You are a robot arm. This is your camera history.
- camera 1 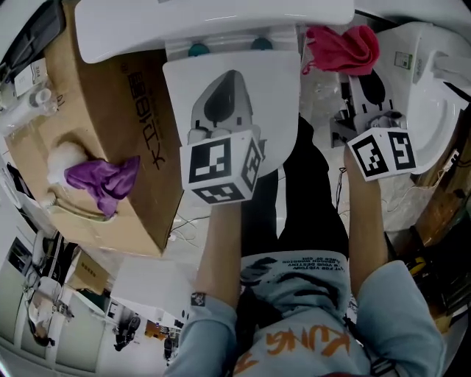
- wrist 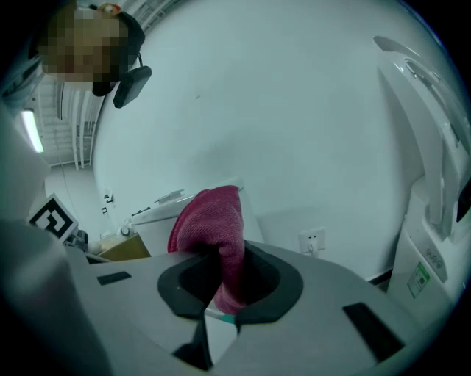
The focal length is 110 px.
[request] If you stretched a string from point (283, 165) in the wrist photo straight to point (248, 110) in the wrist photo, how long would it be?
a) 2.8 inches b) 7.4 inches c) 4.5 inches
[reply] b)
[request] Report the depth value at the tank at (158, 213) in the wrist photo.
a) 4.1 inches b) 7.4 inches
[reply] b)
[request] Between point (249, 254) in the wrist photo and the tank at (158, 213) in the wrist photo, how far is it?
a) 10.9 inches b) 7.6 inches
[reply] b)
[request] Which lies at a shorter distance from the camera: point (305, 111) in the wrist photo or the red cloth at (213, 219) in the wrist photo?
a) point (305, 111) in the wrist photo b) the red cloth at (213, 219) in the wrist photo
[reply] b)
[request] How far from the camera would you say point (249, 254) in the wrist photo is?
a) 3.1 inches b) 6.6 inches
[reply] a)
